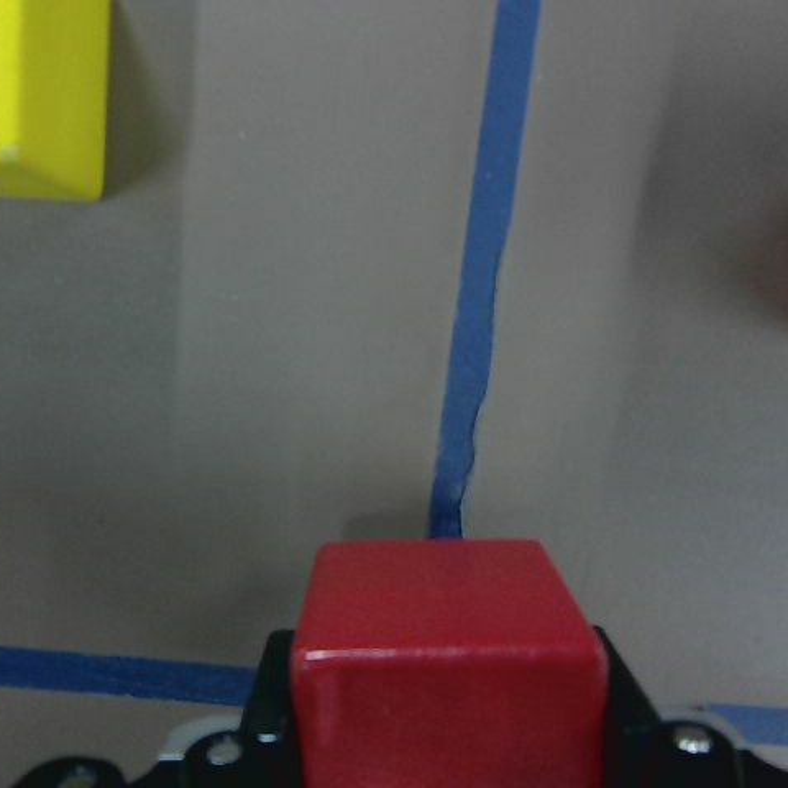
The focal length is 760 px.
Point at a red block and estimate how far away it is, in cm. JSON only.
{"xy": [452, 660], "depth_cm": 11.9}
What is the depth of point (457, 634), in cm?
12.3
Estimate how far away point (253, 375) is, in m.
0.175
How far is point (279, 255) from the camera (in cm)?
17.2
